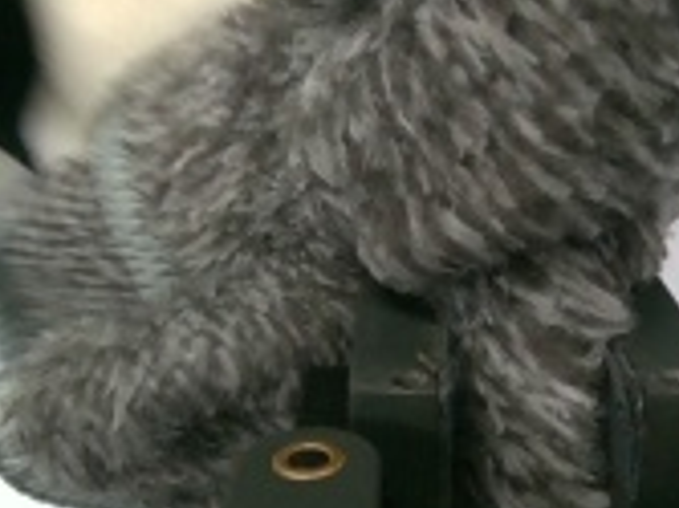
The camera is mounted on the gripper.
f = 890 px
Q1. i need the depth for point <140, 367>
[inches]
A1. ~3.8 inches.

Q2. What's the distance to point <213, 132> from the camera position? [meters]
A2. ~0.101 meters.

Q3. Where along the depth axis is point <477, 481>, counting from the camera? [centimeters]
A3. ~8.0 centimeters.

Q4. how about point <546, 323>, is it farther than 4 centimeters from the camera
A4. Yes.

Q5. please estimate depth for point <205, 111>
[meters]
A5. ~0.103 meters.

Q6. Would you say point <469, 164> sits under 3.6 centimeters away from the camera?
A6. No.

